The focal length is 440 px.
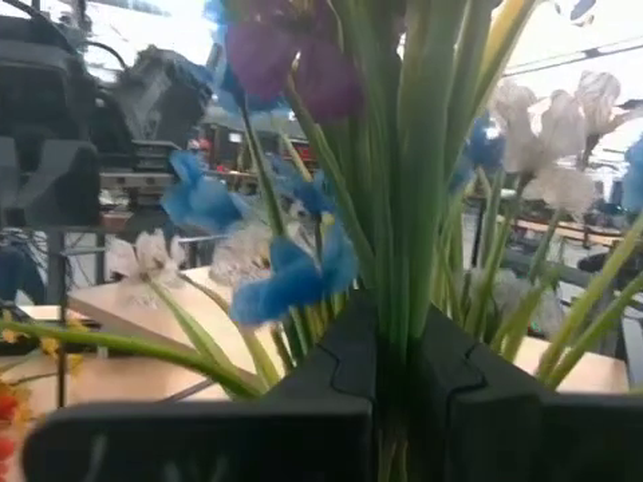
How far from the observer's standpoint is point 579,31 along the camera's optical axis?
11.053 ft

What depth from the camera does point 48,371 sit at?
51.2cm

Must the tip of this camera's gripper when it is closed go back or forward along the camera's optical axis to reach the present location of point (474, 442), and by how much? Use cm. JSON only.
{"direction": "back", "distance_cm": 5.3}

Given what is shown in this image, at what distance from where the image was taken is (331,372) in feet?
0.215

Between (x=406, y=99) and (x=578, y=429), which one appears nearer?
(x=578, y=429)

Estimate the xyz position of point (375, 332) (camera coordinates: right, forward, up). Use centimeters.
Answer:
(1.0, 8.2, -1.7)

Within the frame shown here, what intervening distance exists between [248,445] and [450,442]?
0.131 ft

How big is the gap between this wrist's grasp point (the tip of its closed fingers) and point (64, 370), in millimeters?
385

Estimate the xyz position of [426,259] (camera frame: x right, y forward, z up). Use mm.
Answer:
(21, 87, -4)

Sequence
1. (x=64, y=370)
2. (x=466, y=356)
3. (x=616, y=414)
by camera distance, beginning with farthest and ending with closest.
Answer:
(x=64, y=370), (x=466, y=356), (x=616, y=414)

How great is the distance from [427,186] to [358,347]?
0.111ft

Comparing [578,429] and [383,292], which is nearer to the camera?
[578,429]

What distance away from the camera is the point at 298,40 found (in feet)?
0.301

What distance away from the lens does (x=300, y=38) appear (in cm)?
9.2

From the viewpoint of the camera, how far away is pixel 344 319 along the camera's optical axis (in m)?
0.087

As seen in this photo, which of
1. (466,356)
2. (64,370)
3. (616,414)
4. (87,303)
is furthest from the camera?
(64,370)

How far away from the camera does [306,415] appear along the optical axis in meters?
0.034

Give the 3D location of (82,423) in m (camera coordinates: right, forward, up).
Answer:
(-0.019, 0.035, -0.014)

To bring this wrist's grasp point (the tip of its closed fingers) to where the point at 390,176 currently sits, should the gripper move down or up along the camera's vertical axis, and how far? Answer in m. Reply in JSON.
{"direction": "up", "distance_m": 0.031}

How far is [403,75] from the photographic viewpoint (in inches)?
3.21

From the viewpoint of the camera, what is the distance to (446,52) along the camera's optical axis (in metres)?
0.079

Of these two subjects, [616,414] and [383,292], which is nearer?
[616,414]

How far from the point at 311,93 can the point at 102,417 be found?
7.5 centimetres

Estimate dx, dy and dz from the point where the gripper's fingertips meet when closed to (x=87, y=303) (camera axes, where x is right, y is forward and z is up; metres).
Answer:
(-0.200, 0.243, -0.031)

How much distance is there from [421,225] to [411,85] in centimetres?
2.7

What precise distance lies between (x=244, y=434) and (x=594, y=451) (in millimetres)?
29

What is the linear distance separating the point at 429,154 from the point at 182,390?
0.491 m
